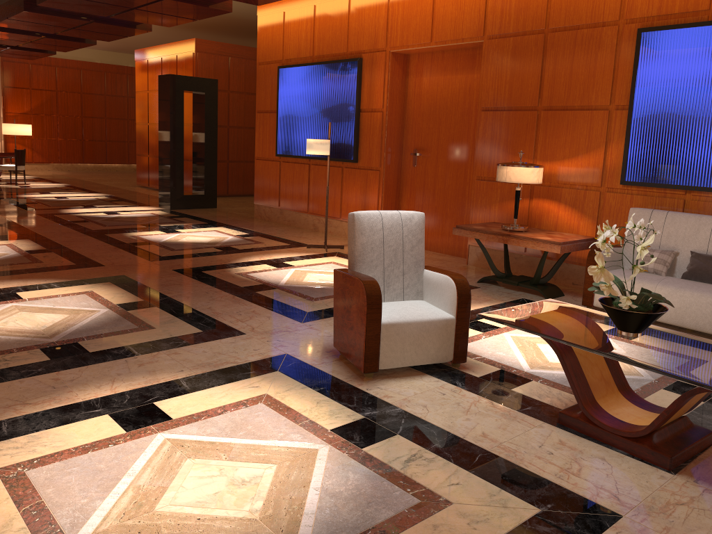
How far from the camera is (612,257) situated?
5.61 m

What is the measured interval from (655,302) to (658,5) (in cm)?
376

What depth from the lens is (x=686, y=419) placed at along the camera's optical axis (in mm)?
3123

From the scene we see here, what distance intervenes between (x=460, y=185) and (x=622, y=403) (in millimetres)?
4938

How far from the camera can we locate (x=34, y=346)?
403 cm

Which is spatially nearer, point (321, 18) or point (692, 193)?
point (692, 193)

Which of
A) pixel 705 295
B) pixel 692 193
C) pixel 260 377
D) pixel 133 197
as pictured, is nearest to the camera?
pixel 260 377

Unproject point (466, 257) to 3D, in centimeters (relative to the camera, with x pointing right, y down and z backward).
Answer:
(142, 20, -797)

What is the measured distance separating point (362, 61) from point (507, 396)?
6135 millimetres

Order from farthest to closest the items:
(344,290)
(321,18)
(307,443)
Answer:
(321,18), (344,290), (307,443)

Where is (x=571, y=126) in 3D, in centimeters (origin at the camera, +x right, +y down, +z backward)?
(222, -119, -636)

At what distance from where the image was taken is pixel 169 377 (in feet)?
11.9

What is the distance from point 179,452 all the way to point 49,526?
64cm

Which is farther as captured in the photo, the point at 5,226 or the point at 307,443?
the point at 5,226

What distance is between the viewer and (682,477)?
9.06 feet

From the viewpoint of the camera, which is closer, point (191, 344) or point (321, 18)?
point (191, 344)

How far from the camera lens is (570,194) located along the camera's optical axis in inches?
253

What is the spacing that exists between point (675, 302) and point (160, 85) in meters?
9.67

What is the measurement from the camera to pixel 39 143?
20.5 metres

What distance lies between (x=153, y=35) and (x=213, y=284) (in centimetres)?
1409

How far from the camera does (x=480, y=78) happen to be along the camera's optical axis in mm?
7605

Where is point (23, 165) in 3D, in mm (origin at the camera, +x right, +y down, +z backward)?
(-8237, -1916, -15286)

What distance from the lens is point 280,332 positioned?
456 centimetres
